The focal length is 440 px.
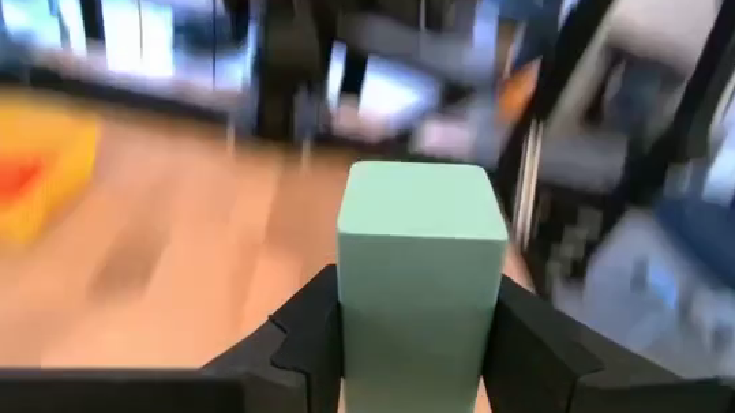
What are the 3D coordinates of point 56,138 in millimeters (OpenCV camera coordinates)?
(-351, -77, 497)

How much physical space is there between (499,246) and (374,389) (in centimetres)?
4.5

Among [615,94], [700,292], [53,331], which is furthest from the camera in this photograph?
[615,94]

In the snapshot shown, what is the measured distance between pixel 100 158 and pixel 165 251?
18.4 centimetres

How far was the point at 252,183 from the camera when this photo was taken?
59.1 centimetres

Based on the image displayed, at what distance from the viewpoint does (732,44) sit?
579 millimetres

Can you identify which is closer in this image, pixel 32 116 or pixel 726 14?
pixel 32 116

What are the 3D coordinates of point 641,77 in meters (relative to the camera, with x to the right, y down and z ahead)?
(1.924, -0.909, 3.054)

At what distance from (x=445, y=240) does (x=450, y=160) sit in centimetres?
66.8

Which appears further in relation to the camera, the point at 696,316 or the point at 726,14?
the point at 696,316

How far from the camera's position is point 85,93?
0.631 meters

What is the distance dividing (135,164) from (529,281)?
1.748 feet

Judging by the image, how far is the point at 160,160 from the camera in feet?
1.904

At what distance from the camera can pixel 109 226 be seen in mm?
473

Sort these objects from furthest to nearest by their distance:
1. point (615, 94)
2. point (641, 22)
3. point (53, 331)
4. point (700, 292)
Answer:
point (615, 94) → point (641, 22) → point (700, 292) → point (53, 331)

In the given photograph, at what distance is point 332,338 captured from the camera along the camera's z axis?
0.257 feet

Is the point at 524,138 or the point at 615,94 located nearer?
the point at 524,138

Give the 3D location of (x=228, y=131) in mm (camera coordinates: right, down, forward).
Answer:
(-205, -111, 653)

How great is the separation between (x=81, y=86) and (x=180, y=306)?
420 mm

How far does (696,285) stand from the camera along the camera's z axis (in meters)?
1.436

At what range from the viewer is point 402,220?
8.3cm

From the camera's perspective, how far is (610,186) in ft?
2.561

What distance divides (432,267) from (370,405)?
41 millimetres
